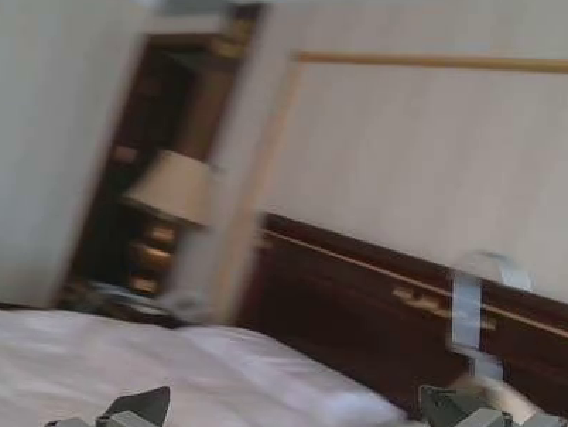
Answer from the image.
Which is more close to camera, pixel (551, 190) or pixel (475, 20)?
Pixel (551, 190)

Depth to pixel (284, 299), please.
Roughly 240 centimeters

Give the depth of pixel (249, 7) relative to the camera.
Roughly 315 centimeters

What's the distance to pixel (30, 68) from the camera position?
Roughly 341 centimeters

